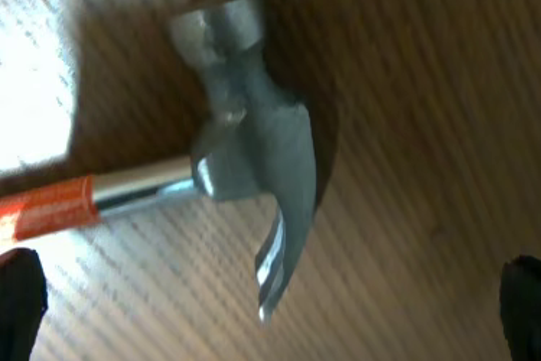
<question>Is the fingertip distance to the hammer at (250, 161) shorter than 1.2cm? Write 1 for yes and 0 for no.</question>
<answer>0</answer>
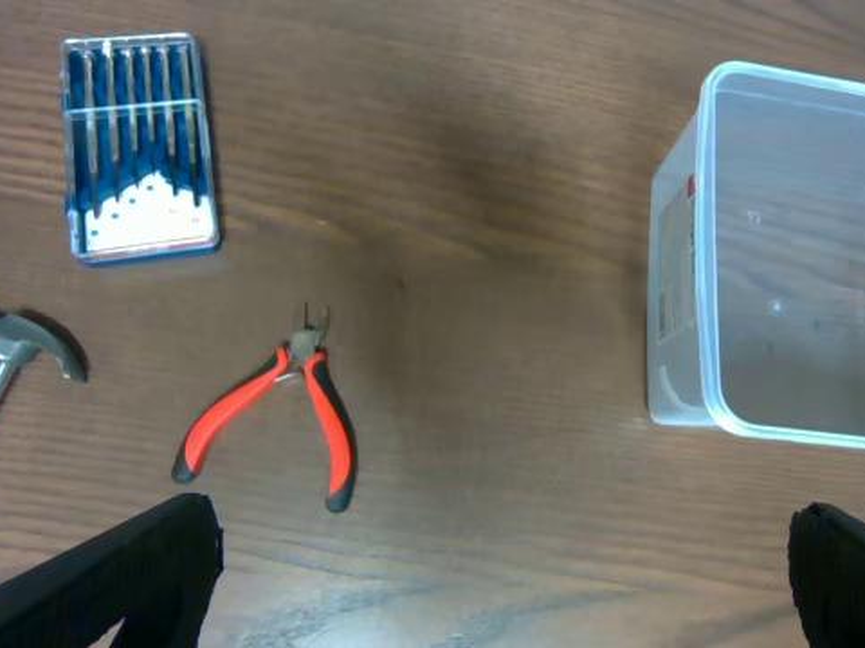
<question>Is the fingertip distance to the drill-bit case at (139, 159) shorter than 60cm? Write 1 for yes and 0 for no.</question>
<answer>1</answer>
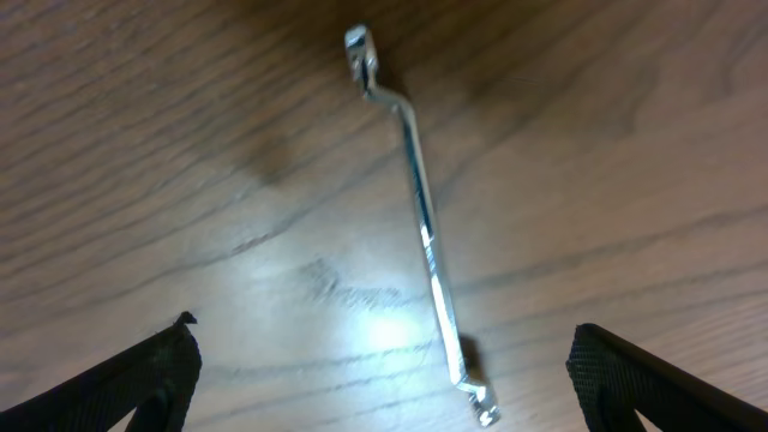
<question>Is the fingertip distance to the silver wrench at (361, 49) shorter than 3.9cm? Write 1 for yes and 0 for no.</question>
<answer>0</answer>
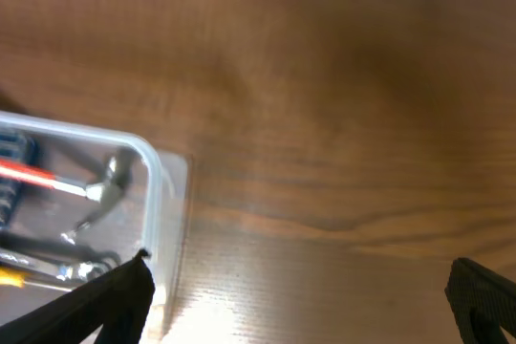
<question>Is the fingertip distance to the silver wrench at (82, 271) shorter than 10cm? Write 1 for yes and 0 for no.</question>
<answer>0</answer>
